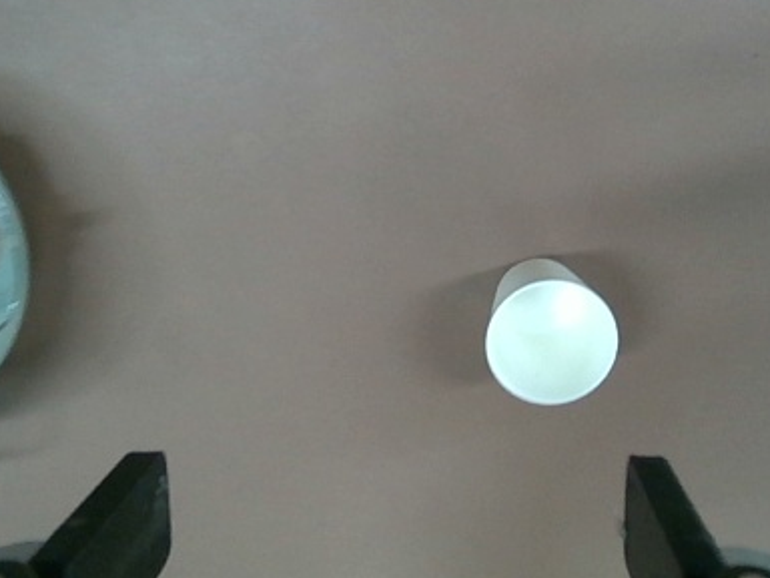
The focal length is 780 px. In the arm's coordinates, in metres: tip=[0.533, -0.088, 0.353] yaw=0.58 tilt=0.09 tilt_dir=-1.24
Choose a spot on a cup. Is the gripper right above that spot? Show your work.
Cup: pixel (552, 330)
Going straight down, the gripper lands at: (442, 201)
Offset right in the image ≈ 0.066 m
Offset up in the image ≈ -0.062 m
Image right, in the arm's axes = (cos(yaw), sin(yaw)) = (cos(0.58), sin(0.58)) = (0.836, 0.548)
Image up, in the arm's axes = (-sin(yaw), cos(yaw)) = (-0.548, 0.836)
Move = offset right × image right + offset up × image up = 0.066 × (0.836, 0.548) + (-0.062) × (-0.548, 0.836) = (0.089, -0.016) m
Goal = tip + move = (0.533, -0.088) + (0.089, -0.016) = (0.622, -0.104) m
Length of the move = √(0.089² + (-0.016)²) = 0.090 m
Lined up (within 0.02 m)? 0.090 ≥ 0.02, so no
